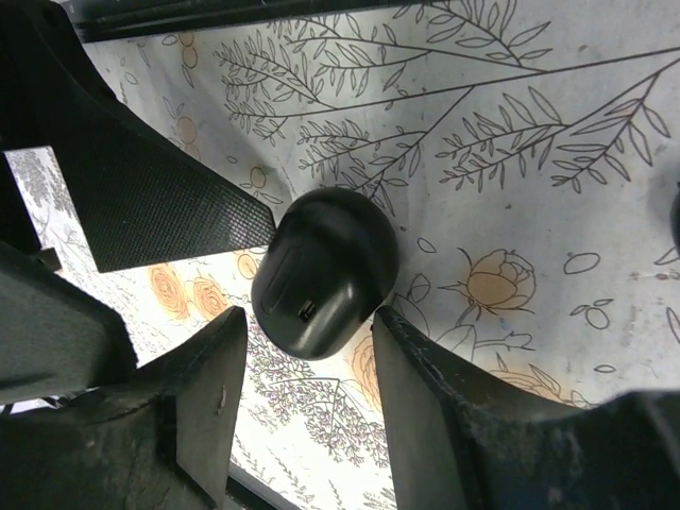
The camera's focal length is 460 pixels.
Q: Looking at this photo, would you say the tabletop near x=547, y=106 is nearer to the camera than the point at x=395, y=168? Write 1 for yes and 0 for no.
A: 1
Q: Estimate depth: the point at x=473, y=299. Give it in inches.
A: 5.1 inches
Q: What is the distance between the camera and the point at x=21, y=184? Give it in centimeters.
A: 34.4 centimeters
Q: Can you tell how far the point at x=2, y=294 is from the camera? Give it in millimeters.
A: 71 millimeters
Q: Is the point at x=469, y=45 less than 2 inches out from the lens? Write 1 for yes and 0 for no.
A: 0
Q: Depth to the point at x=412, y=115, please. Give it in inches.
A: 4.8 inches
